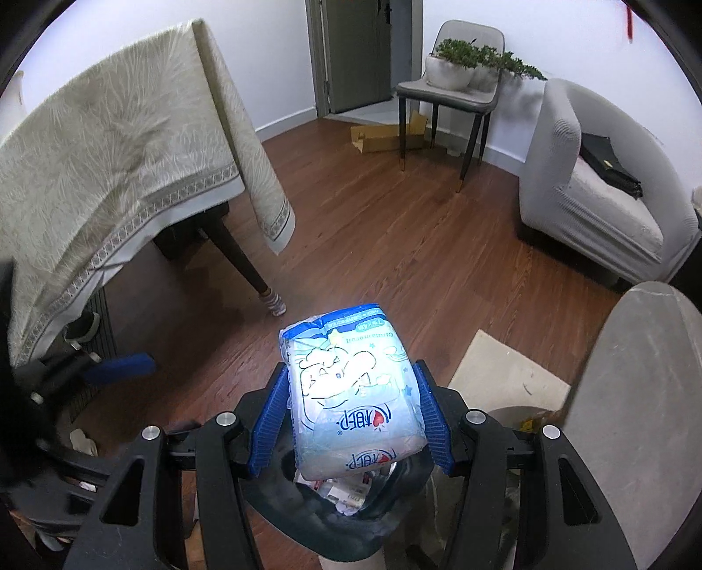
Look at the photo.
**Question:** Tell me which of the bin located at (344, 521) and the tissue pack located at (351, 394) is more distant from the lens.
**Answer:** bin

**Question:** Tell me which of pixel (194, 379) and pixel (317, 231) is more distant from the lens.
**Answer:** pixel (317, 231)

**Question:** Tell me which of pixel (579, 292) and pixel (560, 169) is more distant from the lens.
**Answer:** pixel (579, 292)

**Question:** Tell me which of pixel (301, 335) and pixel (549, 129) is more distant from the lens.
**Answer:** pixel (549, 129)

**Question:** Would you say pixel (511, 220) lies more than 570 millimeters from where the camera is? (yes/no)
**Answer:** yes

